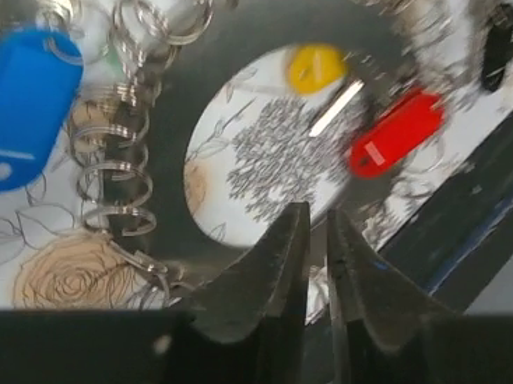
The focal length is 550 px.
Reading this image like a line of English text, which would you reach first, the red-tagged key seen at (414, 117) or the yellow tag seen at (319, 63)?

the yellow tag

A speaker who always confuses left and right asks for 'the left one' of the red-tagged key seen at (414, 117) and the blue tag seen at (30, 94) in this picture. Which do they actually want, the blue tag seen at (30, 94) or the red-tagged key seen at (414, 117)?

the red-tagged key

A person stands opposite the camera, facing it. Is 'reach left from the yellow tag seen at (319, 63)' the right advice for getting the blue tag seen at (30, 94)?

no

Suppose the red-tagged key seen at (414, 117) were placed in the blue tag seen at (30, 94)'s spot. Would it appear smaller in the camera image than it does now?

no

